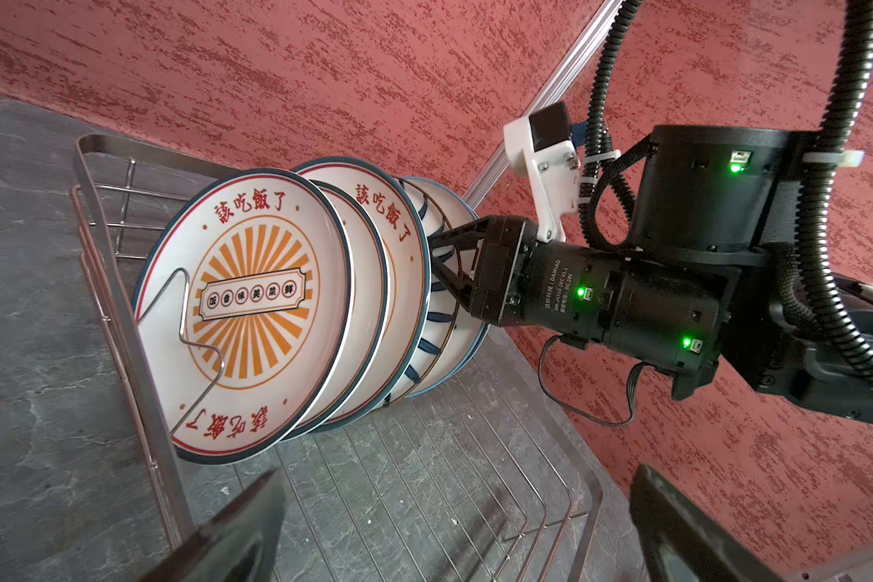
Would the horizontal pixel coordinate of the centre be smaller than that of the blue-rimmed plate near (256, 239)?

No.

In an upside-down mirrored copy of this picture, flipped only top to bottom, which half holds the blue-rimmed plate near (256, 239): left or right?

Left.

